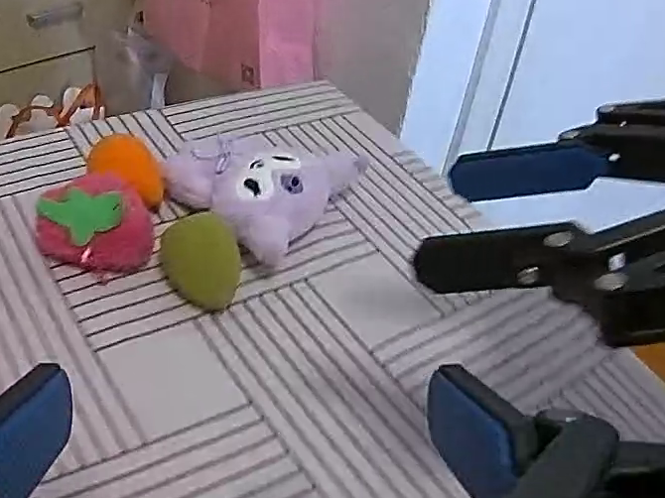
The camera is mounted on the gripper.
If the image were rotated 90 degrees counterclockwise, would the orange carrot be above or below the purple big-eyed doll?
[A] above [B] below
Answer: B
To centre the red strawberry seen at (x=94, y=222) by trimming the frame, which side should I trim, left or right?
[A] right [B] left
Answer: A
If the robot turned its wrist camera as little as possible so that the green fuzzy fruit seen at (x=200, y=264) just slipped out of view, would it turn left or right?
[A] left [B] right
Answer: B
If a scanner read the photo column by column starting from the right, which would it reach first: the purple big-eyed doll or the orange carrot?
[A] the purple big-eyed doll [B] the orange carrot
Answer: A
